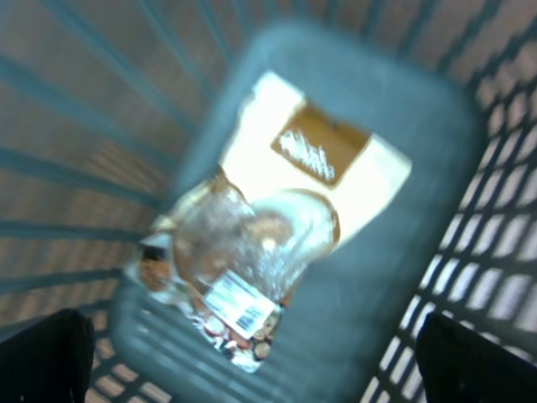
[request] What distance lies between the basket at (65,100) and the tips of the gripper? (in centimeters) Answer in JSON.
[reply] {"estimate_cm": 16.5}
